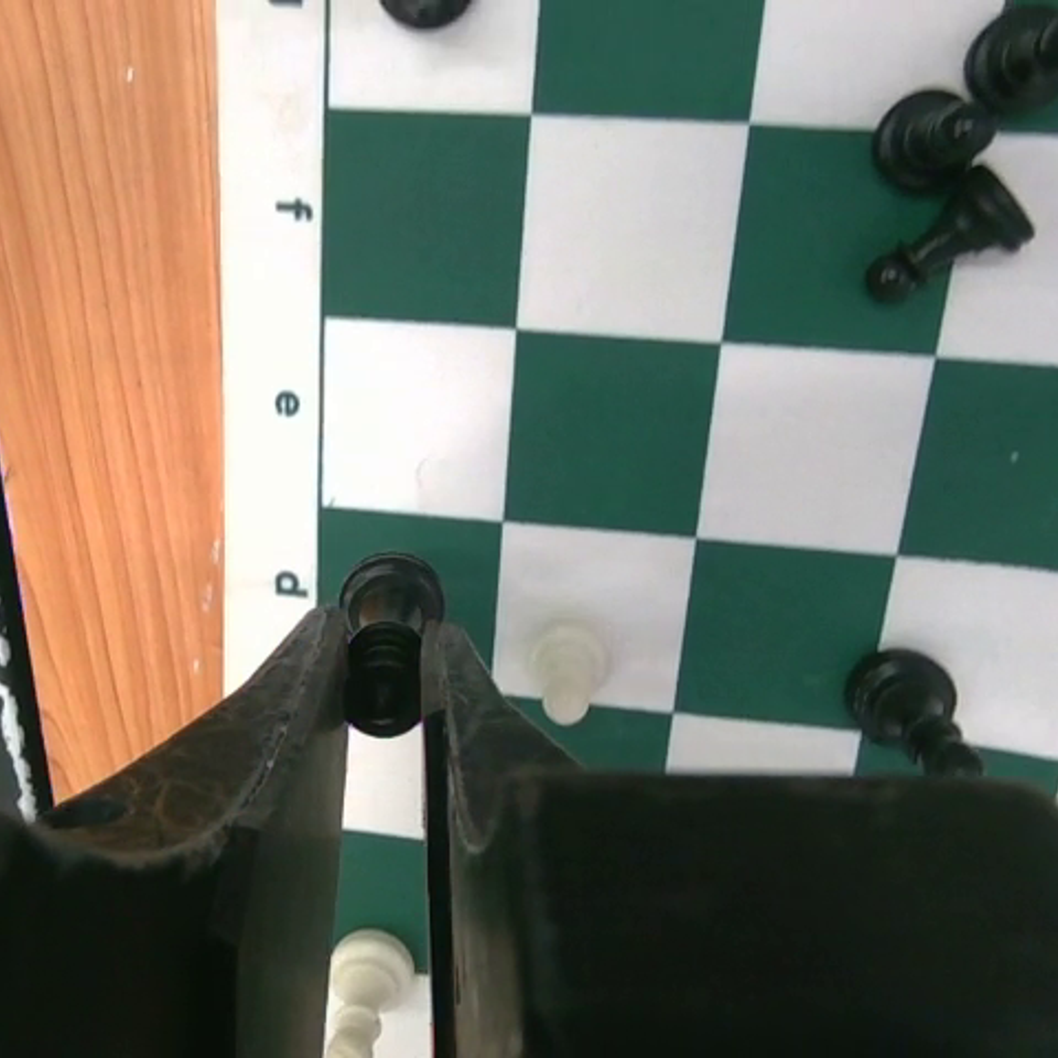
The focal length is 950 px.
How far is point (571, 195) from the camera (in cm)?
16.7
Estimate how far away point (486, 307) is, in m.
0.175
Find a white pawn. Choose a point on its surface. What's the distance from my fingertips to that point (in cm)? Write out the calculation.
Where the fingertips would meet: pixel (384, 638), depth ≈ 14.9 cm
White pawn: pixel (565, 655), depth ≈ 19.0 cm
Ahead = object depth − fingertip depth = 19.0 − 14.9 = 4.1 cm
Right of the fingertips ≈ 3.5 cm
Down from the fingertips ≈ 0.9 cm
Total distance = √(ahead² + right² + down²) = √(4.1² + 3.5² + 0.9²) = 5.5 cm
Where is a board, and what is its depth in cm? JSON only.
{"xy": [1019, 474], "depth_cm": 16.9}
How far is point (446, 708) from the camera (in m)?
0.103
